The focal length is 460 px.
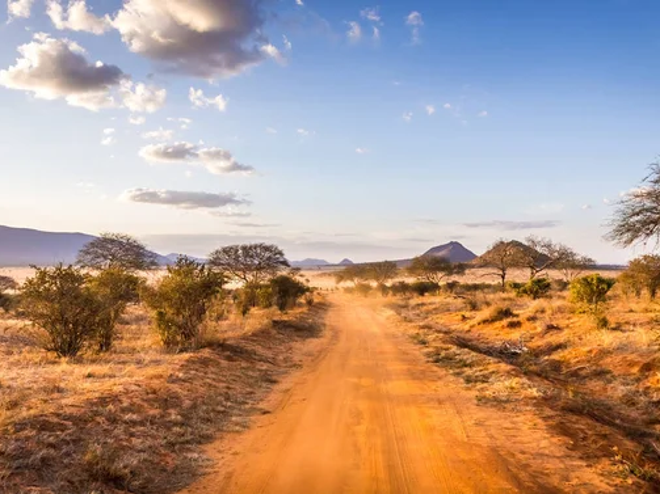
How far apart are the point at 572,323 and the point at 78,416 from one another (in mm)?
19812

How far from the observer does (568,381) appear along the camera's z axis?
46.5 feet

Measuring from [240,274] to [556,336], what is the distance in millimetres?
41419

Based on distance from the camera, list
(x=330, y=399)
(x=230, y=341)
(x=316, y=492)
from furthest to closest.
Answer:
(x=230, y=341), (x=330, y=399), (x=316, y=492)

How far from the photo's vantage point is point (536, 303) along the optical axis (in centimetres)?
2870

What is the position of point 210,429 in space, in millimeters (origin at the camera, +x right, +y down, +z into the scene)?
(-2318, 3532, 8873)

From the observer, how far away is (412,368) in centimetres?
1491

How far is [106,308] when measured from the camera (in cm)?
1535

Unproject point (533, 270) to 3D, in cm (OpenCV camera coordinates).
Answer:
(2305, 271, 5303)

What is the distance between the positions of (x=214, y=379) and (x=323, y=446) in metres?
5.37

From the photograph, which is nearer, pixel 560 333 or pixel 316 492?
pixel 316 492

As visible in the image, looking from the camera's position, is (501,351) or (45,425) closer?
(45,425)

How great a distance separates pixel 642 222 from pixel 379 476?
1205cm

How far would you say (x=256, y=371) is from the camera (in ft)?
47.3

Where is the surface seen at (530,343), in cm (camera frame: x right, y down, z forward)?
(852, 414, 1986)

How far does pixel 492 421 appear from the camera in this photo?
944 cm

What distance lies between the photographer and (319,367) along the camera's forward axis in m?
15.3

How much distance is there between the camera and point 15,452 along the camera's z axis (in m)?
6.18

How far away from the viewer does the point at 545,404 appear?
1055 cm

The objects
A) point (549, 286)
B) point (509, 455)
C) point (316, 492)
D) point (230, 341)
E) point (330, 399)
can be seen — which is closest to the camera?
point (316, 492)

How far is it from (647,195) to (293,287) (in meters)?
29.6

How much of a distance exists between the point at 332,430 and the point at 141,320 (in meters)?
23.6

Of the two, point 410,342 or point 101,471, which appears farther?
point 410,342
